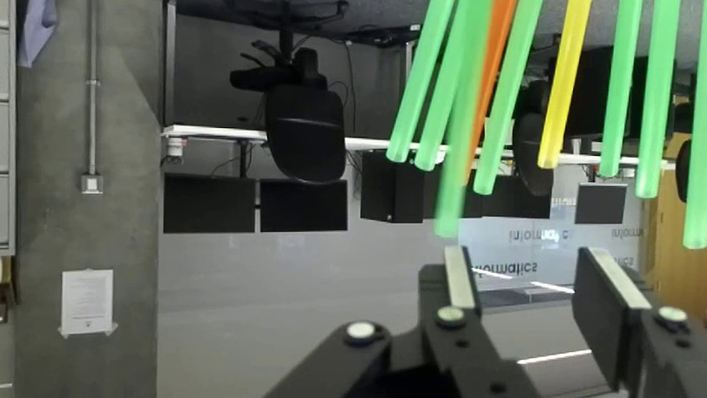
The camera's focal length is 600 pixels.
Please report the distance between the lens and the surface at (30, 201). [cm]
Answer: 281.6
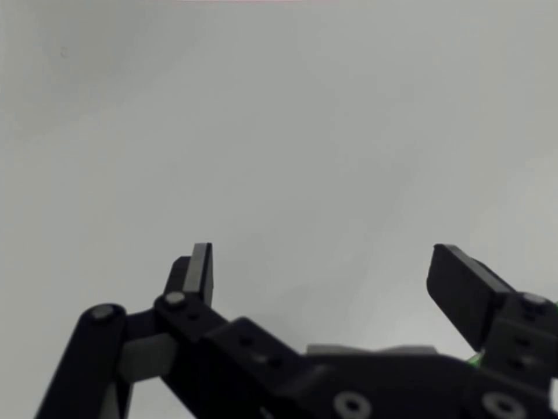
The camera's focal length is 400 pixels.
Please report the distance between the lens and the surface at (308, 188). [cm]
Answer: 33.9
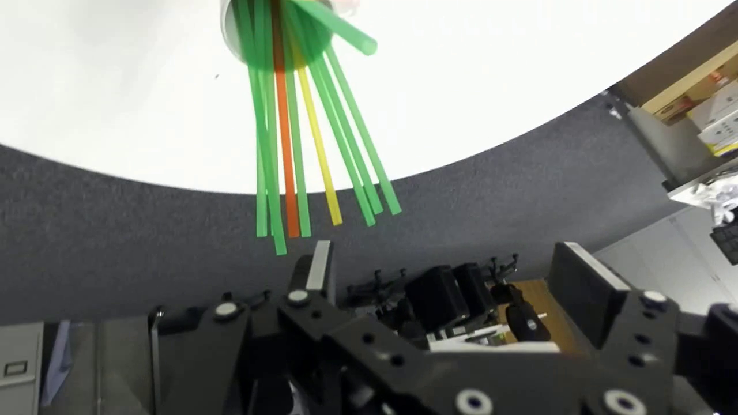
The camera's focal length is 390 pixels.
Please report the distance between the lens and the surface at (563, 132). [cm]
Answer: 249.7
